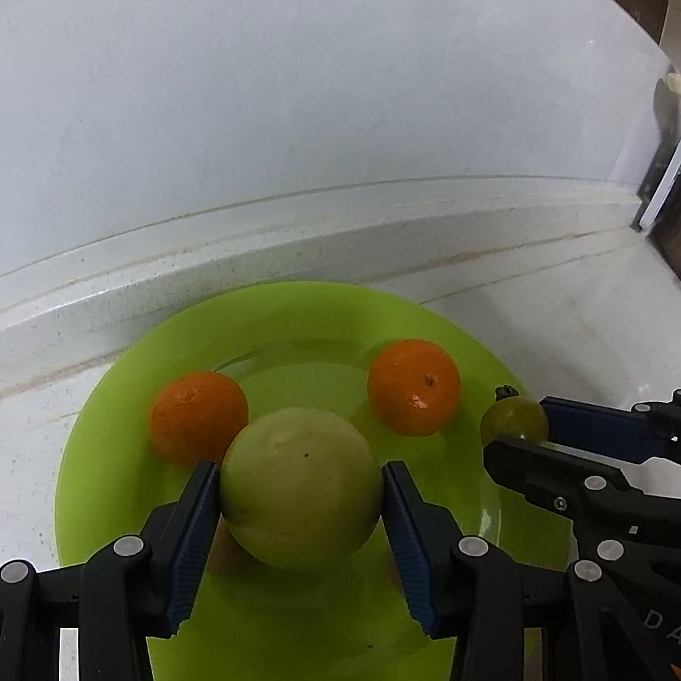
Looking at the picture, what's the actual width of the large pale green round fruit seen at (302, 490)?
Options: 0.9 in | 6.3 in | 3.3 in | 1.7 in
1.7 in
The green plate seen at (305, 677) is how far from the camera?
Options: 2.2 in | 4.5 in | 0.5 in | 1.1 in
4.5 in
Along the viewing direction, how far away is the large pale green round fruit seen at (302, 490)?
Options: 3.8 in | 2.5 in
3.8 in
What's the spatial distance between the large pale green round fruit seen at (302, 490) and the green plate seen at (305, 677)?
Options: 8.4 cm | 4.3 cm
8.4 cm
